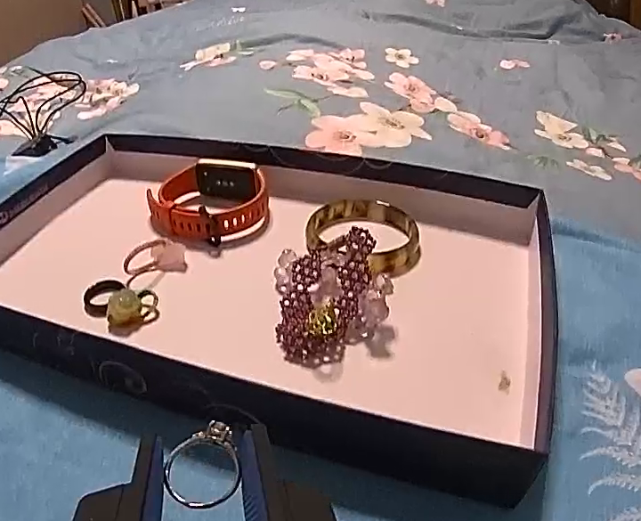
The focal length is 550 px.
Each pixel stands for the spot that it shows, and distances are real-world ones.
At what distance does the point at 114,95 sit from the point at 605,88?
946 millimetres

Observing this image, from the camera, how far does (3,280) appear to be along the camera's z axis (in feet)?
0.885

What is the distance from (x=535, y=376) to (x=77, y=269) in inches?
9.30

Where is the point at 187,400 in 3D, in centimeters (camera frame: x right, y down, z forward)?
(-4.8, 5.1, 19.2)

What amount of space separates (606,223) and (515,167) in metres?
0.119

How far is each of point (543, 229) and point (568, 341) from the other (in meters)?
0.063

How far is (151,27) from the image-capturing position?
1.266 m

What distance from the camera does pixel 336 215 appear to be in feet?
1.046

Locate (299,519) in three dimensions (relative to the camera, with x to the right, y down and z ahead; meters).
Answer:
(-0.002, 0.044, 0.087)

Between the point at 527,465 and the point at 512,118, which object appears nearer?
the point at 527,465

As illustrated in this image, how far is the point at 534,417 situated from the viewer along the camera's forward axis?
189 millimetres

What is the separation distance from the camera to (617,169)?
2.061 ft

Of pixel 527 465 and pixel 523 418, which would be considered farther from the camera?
pixel 523 418

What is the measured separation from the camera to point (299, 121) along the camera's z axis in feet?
1.895

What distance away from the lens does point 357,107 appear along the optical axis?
24.31 inches

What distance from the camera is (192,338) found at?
0.236 m

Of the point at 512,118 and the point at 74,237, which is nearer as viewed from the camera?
the point at 74,237
